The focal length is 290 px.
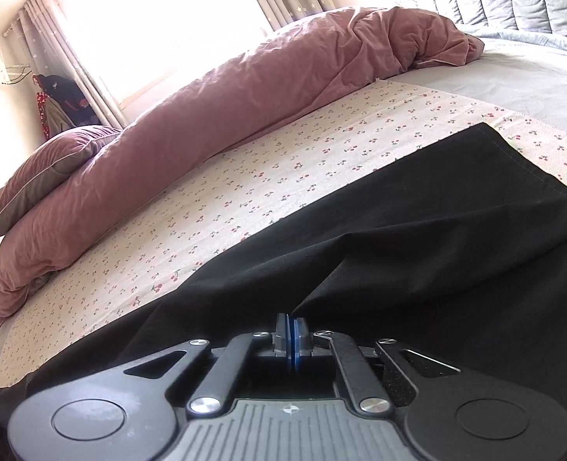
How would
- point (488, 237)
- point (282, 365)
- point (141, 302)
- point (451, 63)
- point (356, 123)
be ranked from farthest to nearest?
point (451, 63) > point (356, 123) > point (141, 302) > point (488, 237) > point (282, 365)

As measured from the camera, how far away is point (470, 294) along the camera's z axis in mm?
140

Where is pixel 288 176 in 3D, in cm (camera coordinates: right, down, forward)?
(0.7, -7.3, 38.9)

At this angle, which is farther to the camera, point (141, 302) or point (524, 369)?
point (141, 302)

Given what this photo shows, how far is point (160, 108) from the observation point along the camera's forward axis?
1.852ft

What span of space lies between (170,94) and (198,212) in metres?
0.352

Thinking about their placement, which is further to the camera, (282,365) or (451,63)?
(451,63)

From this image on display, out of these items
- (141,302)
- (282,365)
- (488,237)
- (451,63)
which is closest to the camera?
(282,365)

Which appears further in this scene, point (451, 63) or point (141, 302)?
point (451, 63)

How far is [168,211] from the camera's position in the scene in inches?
19.82

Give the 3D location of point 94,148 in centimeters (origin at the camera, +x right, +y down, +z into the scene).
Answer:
(-52.5, -23.6, 66.3)

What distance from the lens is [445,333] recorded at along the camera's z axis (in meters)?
0.124

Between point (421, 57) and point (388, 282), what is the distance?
711 mm

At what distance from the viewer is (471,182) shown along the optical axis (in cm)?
20.8

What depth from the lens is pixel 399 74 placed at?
0.611 metres

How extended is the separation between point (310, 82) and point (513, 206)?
54.2cm

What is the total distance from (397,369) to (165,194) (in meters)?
0.623

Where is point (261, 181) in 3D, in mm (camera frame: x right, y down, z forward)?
(-31, -71, 414)

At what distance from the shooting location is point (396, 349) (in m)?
0.080

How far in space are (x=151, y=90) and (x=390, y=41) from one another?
219.0cm

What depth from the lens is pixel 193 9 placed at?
1791 millimetres

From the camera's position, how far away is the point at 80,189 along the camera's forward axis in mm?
552

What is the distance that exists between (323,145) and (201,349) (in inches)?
15.29
